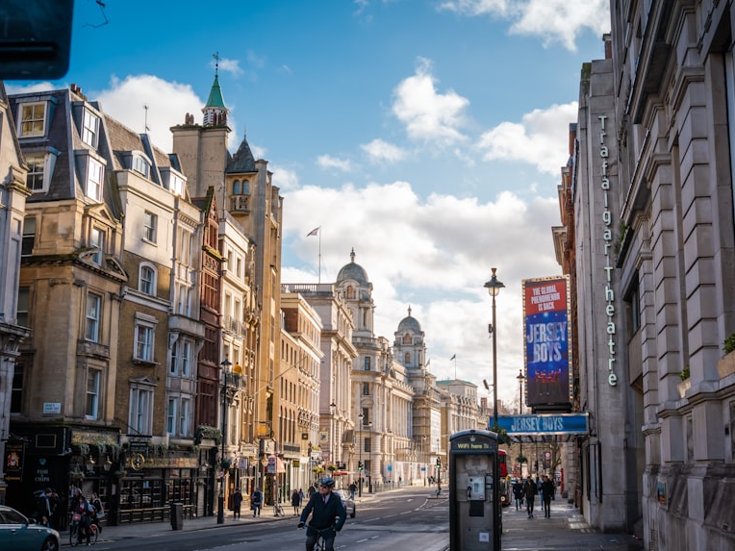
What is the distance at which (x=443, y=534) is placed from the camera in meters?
37.8

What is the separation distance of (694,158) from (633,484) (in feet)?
74.2

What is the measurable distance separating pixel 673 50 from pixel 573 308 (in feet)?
165

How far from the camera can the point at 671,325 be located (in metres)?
16.4

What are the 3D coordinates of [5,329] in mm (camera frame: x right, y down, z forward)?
(-13335, 1990, 34288)

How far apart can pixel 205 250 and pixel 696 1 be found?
4130 cm

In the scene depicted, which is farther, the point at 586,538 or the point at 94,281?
the point at 94,281

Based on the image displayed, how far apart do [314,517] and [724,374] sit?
288 inches

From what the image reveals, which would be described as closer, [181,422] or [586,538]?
[586,538]

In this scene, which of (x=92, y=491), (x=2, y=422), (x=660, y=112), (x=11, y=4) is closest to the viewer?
(x=11, y=4)

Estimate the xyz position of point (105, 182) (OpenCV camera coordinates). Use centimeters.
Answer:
(-1259, -448, 4471)

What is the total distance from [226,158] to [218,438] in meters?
22.3

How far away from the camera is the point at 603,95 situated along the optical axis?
125 feet

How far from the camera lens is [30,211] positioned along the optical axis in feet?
133

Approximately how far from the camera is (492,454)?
2156 cm

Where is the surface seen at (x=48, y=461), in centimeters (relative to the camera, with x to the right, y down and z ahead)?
(-1324, 772, 3855)

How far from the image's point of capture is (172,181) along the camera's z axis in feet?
171

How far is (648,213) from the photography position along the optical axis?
20.9 metres

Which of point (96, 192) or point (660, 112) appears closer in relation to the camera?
point (660, 112)

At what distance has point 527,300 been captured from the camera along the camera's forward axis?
47.7 meters

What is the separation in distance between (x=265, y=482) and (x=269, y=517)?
17.0m

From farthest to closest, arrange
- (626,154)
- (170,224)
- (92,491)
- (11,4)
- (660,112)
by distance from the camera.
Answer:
(170,224)
(92,491)
(626,154)
(660,112)
(11,4)

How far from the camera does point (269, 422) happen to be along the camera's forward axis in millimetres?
70572
